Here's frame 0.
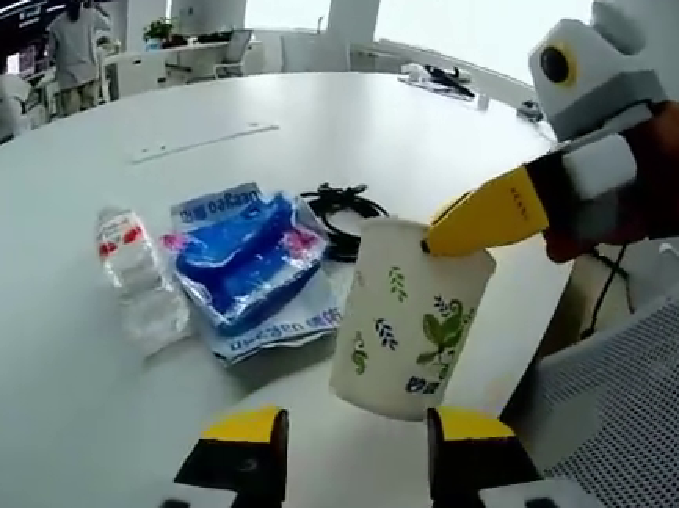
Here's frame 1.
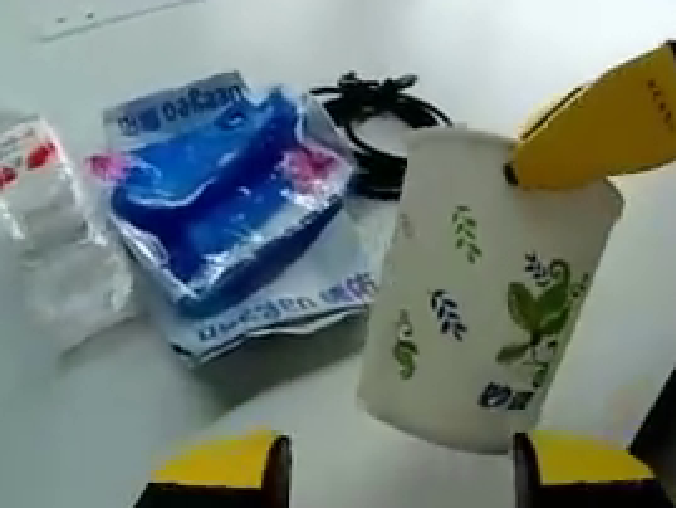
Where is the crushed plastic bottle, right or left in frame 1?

left

